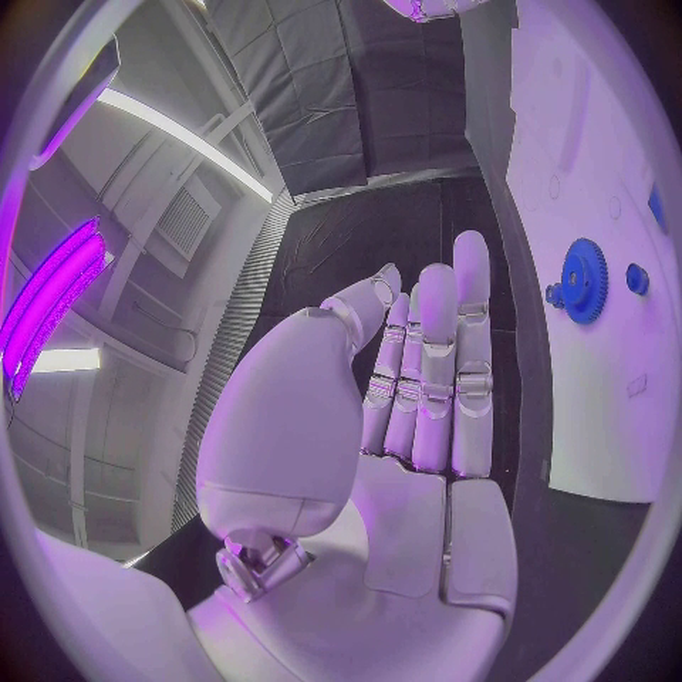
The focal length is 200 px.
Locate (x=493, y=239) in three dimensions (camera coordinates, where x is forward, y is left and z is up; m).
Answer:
(0.722, -0.717, 0.398)

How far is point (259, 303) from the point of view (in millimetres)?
1235

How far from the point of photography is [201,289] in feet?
4.972

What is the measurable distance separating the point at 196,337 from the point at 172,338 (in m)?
0.238

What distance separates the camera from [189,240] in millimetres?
1431

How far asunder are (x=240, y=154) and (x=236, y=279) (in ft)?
4.368

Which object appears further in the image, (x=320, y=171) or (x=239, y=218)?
(x=239, y=218)

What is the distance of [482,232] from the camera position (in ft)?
2.446

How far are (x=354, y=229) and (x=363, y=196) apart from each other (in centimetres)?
23.9

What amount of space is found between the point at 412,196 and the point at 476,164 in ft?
1.415

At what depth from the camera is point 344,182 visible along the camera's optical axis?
1081 mm

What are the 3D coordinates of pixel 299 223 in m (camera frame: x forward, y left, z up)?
(1.301, 0.331, 0.697)

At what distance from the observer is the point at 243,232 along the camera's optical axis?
67.17 inches

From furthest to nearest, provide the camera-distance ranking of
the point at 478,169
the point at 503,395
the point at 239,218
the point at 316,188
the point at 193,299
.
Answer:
the point at 239,218 > the point at 193,299 > the point at 316,188 > the point at 478,169 > the point at 503,395

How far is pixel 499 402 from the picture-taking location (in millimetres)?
595

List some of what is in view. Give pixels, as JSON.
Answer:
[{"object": "gear", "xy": [584, 279]}]

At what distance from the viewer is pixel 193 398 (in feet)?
4.124

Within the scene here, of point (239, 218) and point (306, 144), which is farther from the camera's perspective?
point (239, 218)
